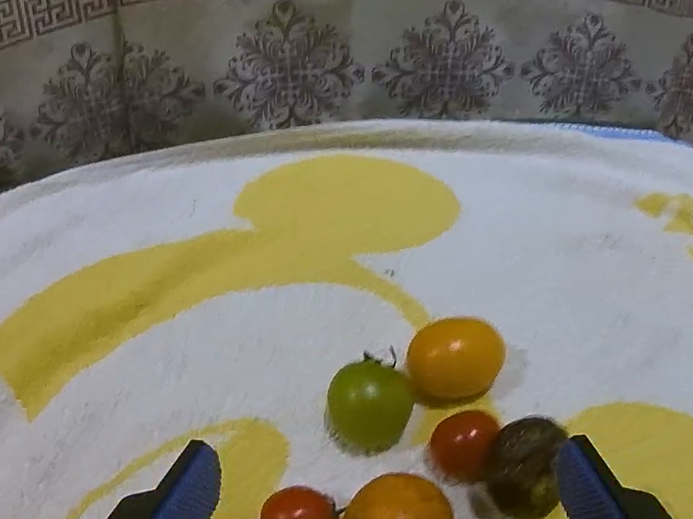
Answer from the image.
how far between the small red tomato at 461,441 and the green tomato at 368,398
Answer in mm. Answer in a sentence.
Between the small red tomato at 461,441 and the green tomato at 368,398, the distance is 39 mm.

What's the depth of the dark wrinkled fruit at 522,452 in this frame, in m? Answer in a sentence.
From where the picture was taken, the dark wrinkled fruit at 522,452 is about 0.161 m away.

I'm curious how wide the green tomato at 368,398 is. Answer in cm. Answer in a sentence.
The green tomato at 368,398 has a width of 3.4 cm.

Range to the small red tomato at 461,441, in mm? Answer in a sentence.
In camera coordinates, the small red tomato at 461,441 has a depth of 175 mm.

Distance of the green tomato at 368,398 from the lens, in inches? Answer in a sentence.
Seen from the camera, the green tomato at 368,398 lies at a depth of 7.3 in.

